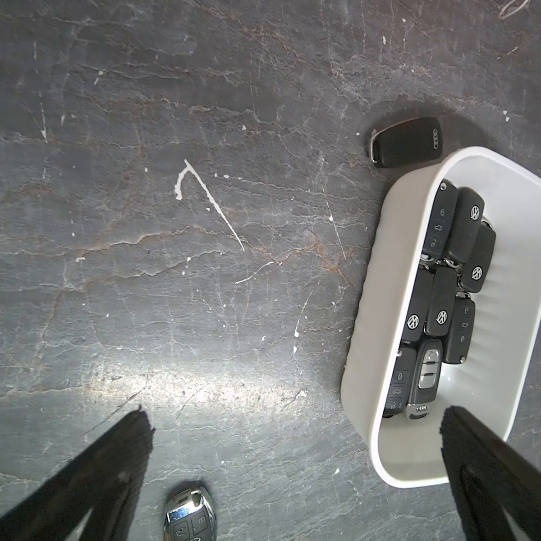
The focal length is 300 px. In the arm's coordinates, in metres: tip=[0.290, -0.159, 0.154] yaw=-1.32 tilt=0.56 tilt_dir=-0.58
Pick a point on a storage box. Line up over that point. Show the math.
Storage box: at (481, 386)
Where the gripper would land: (215, 313)
Offset right in the picture ≈ 0.252 m
Offset up in the picture ≈ -0.091 m
Picture right, in the arm's axes = (cos(yaw), sin(yaw)) = (cos(-1.32), sin(-1.32)) = (0.248, -0.969)
Picture up, in the arm's axes = (-sin(yaw), cos(yaw)) = (0.969, 0.248)
Move = offset right · picture right + offset up · picture up = 0.252 · (0.248, -0.969) + (-0.091) · (0.969, 0.248) = (-0.026, -0.267) m
Goal = tip + move = (0.290, -0.159) + (-0.026, -0.267) = (0.264, -0.426) m
Distance to move = √((-0.026)² + (-0.267)²) = 0.268 m
Lined up already (within 0.02 m)? 0.268 ≥ 0.02, so no
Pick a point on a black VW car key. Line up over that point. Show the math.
Black VW car key: at (457, 341)
Where the gripper would land: (215, 313)
Offset right in the picture ≈ 0.230 m
Offset up in the picture ≈ -0.049 m
Picture right, in the arm's axes = (cos(yaw), sin(yaw)) = (cos(-1.32), sin(-1.32)) = (0.248, -0.969)
Picture up, in the arm's axes = (-sin(yaw), cos(yaw)) = (0.969, 0.248)
Move = offset right · picture right + offset up · picture up = 0.230 · (0.248, -0.969) + (-0.049) · (0.969, 0.248) = (0.010, -0.235) m
Goal = tip + move = (0.290, -0.159) + (0.010, -0.235) = (0.300, -0.394) m
Distance to move = √(0.010² + (-0.235)²) = 0.235 m
Lined up already (within 0.02 m)? 0.235 ≥ 0.02, so no
